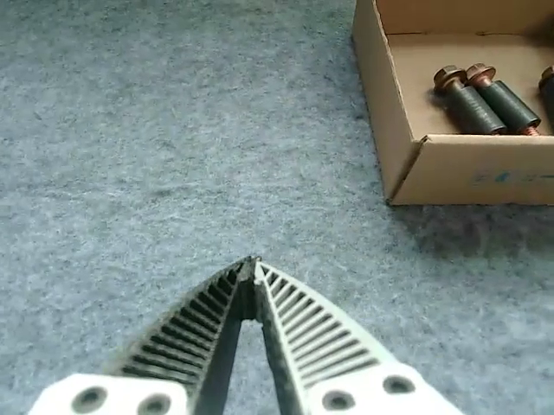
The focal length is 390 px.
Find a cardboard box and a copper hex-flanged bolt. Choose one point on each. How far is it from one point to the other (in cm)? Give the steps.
Cardboard box: at (434, 164), depth ~ 17.5 cm
Copper hex-flanged bolt: at (522, 121), depth ~ 21.9 cm
Gap across the image ~ 7.3 cm
Depth gap = 21.9 - 17.5 = 4.4 cm
Total distance = sqrt(gap across the image**2 + depth gap**2) = sqrt(7.3**2 + 4.4**2) = 8.5 cm
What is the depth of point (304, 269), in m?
0.190
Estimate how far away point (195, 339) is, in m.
0.092
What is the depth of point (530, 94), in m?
0.252
